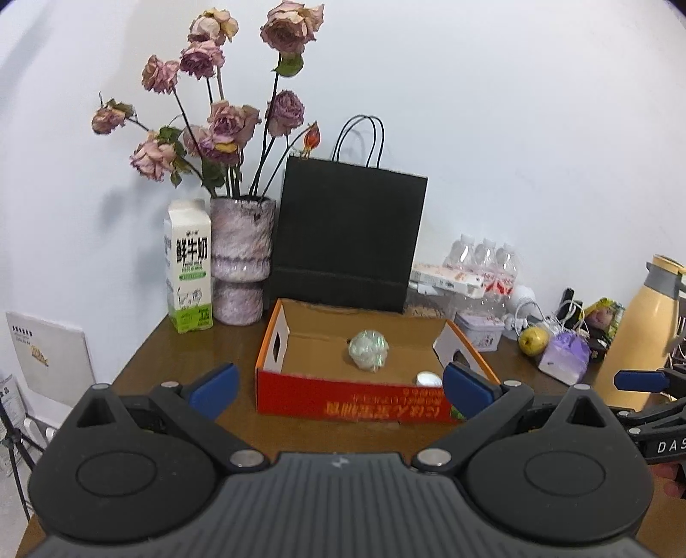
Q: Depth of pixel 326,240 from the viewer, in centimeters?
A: Around 56.7 centimeters.
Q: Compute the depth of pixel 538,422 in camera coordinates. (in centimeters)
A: Around 8.0 centimeters.
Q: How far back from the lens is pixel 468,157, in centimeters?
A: Around 64.1 centimeters.
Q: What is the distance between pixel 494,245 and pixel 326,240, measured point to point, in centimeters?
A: Around 41.0 centimeters.
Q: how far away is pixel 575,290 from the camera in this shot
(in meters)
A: Around 0.783 meters.
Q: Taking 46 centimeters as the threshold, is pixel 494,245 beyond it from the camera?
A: Yes.
